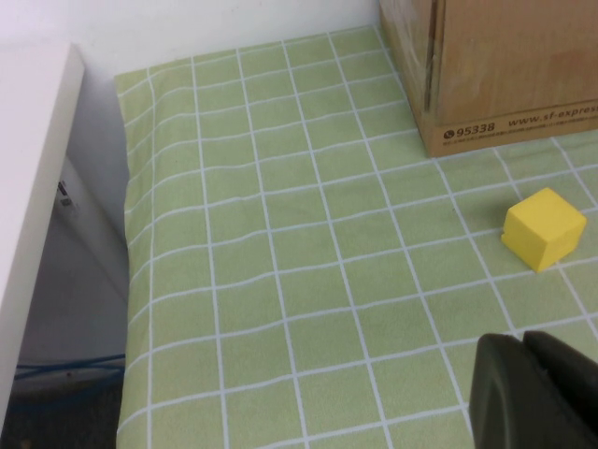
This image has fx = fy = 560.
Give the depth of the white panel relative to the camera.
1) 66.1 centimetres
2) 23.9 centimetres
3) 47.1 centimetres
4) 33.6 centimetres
3) 47.1 centimetres
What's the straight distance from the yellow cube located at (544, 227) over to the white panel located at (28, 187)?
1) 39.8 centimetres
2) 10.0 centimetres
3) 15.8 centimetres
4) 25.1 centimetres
1) 39.8 centimetres
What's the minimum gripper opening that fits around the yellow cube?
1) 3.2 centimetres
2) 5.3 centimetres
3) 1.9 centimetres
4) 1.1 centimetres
2) 5.3 centimetres
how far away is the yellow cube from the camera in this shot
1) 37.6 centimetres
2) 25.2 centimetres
1) 37.6 centimetres
